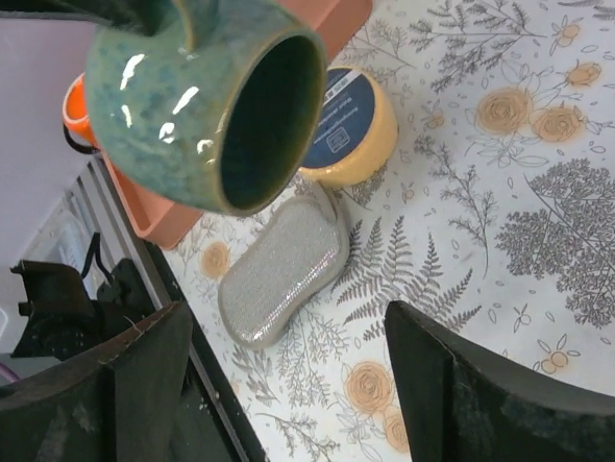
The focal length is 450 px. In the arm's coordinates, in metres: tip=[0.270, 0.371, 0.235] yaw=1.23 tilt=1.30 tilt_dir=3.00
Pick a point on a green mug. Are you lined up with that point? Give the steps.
Green mug: pixel (203, 80)
Spot straight below the gripper: (465, 372)
Error right in the image ≈ -0.019 m
Error up in the image ≈ 0.086 m
Image right, in the arm's axes = (cos(yaw), sin(yaw)) = (cos(1.23), sin(1.23)) = (0.334, 0.942)
Image up, in the arm's axes = (-sin(yaw), cos(yaw)) = (-0.942, 0.334)
Move = error right × image right + error up × image up = -0.019 × (0.334, 0.942) + 0.086 × (-0.942, 0.334) = (-0.087, 0.011) m
New position = tip + move = (0.270, 0.371) + (-0.087, 0.011) = (0.183, 0.382) m
Distance to move = √((-0.087)² + 0.011²) = 0.088 m
Lined up (within 0.02 m)? 0.088 ≥ 0.02, so no
